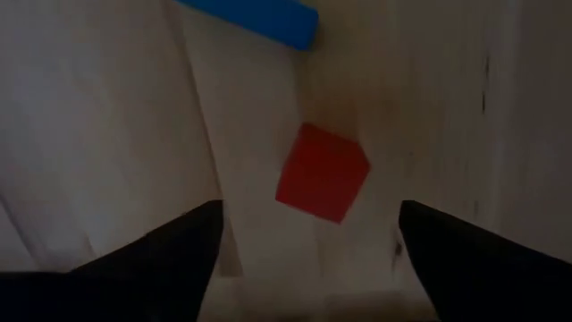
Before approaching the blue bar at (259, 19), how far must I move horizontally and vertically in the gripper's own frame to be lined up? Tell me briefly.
Move 0.8 inches left and 2.7 inches up.
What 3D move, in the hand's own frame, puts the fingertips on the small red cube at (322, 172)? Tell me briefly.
About 0.2 inches right, 0.5 inches up and 0.6 inches forward.
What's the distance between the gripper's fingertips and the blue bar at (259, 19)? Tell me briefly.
2.8 inches away.
